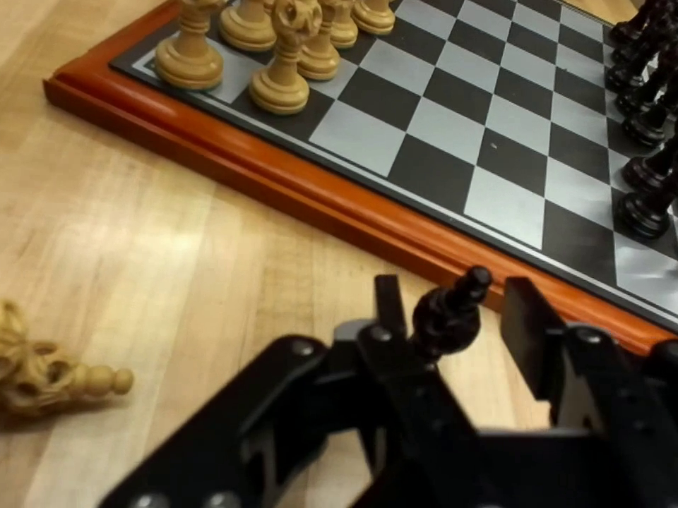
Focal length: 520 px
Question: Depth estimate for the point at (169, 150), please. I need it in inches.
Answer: 9.0 in

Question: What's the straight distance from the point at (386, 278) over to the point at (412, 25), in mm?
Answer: 243 mm

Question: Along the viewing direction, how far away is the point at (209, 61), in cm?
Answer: 23.5 cm

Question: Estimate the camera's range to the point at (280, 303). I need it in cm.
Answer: 20.6 cm

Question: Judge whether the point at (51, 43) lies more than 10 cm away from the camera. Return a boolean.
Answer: true

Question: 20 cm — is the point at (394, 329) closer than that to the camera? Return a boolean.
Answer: true

